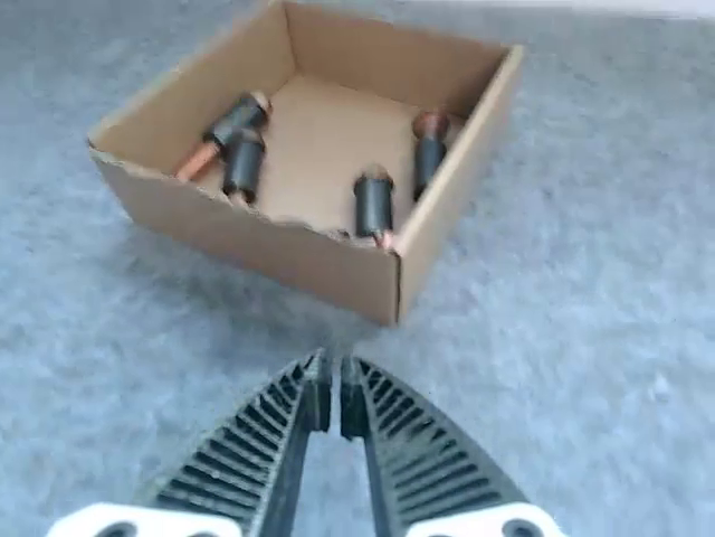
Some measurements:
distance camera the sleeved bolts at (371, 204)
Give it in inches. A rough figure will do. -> About 9 inches.
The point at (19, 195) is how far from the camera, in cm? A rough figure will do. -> 27 centimetres or so.
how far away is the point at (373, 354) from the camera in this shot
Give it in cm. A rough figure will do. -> That's 21 centimetres.
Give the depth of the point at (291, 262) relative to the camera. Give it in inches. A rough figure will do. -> I'd estimate 8 inches.
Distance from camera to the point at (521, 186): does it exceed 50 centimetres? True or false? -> false
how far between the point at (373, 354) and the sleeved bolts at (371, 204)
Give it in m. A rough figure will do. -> My estimate is 0.07 metres.
